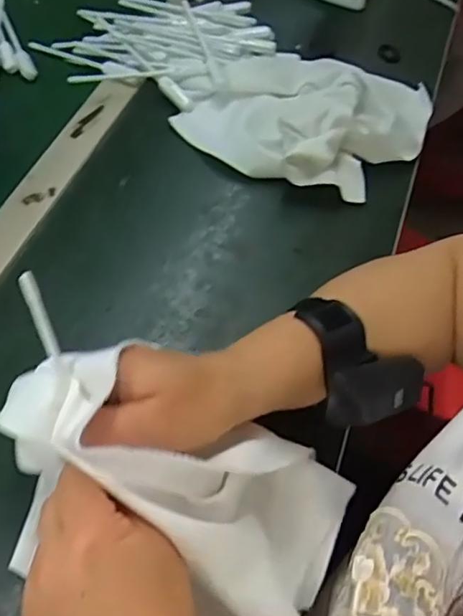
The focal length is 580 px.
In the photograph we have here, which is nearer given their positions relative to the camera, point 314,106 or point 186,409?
point 186,409

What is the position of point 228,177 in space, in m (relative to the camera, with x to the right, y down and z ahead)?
(-0.003, -0.124, 0.543)

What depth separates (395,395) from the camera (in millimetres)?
353

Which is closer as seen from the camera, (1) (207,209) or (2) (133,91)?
(1) (207,209)

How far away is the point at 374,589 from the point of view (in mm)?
316

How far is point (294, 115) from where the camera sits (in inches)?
21.77

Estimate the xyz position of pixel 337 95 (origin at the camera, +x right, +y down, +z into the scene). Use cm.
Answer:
(10.4, -20.9, 56.4)

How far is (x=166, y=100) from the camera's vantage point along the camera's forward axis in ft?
1.90

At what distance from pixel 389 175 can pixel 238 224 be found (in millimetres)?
165

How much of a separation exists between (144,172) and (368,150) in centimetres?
21.4

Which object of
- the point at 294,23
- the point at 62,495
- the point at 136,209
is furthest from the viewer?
the point at 294,23

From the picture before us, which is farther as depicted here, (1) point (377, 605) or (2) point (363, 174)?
(2) point (363, 174)

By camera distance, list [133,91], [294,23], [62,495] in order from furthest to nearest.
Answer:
[294,23], [133,91], [62,495]

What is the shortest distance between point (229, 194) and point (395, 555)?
1.103 feet

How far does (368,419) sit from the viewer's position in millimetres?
338

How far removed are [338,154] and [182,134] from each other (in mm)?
153

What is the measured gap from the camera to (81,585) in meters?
0.26

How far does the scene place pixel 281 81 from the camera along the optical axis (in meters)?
0.60

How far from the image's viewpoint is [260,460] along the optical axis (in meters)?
0.33

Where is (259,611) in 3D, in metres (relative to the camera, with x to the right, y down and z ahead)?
(0.015, 0.162, 0.313)

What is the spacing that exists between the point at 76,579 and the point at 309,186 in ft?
1.23

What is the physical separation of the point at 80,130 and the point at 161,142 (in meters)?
0.08

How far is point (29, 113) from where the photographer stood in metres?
0.57
